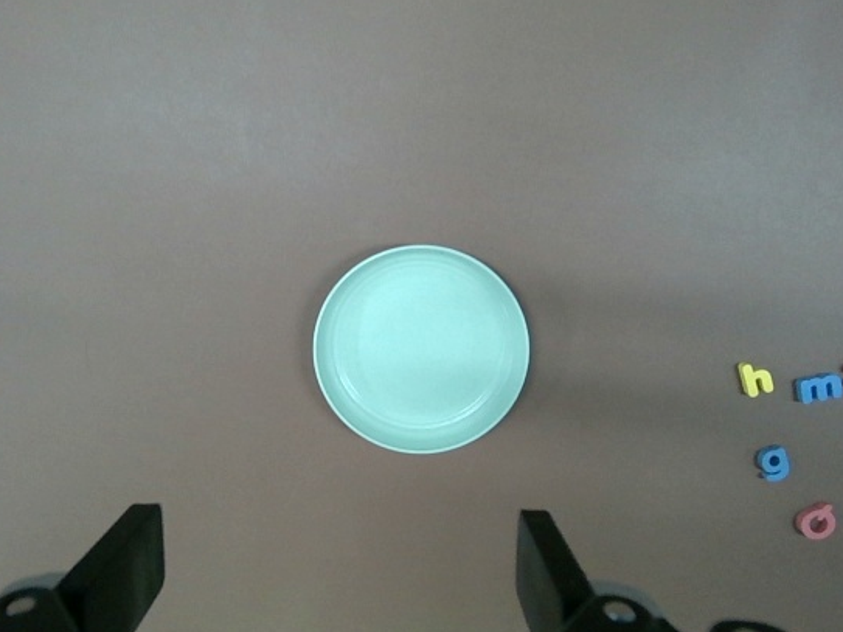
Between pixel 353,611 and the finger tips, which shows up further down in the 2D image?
Pixel 353,611
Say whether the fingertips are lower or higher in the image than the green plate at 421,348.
Lower
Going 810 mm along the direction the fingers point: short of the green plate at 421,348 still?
Nope
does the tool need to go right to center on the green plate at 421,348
Yep
